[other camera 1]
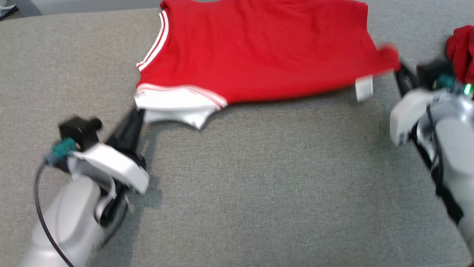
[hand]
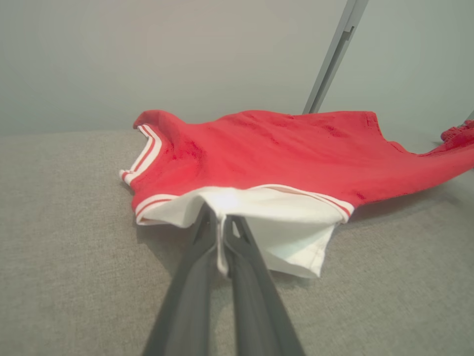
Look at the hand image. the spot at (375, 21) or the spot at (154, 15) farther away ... The spot at (375, 21)
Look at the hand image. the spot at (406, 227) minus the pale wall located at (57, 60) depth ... -19.6cm
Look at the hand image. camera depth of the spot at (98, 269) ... 14.3cm
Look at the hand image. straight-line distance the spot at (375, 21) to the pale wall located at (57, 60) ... 76.7cm
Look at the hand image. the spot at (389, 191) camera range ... 23.7cm
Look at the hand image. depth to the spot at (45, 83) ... 44.9cm
